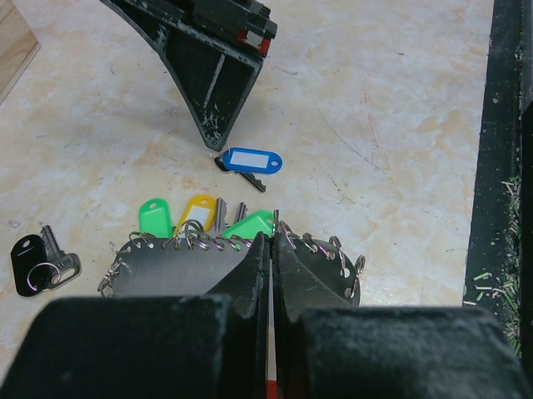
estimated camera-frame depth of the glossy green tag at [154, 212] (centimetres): 23.9
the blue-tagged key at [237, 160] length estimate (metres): 0.049
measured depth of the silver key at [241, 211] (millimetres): 240
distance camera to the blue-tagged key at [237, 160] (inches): 10.4
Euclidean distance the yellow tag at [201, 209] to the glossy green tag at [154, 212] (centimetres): 3.4
